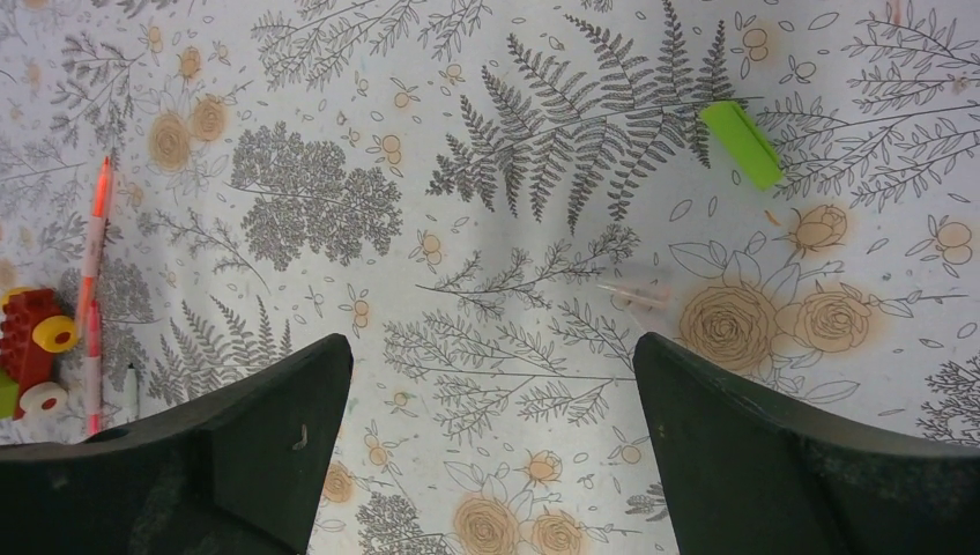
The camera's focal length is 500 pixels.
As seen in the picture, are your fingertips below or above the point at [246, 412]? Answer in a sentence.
The fingertips appear above the point at [246, 412] in the picture.
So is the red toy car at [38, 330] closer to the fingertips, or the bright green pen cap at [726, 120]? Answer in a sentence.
That would be the bright green pen cap.
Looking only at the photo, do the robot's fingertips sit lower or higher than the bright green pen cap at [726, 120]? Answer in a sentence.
In the photo, the robot's fingertips appear lower than the bright green pen cap at [726, 120].
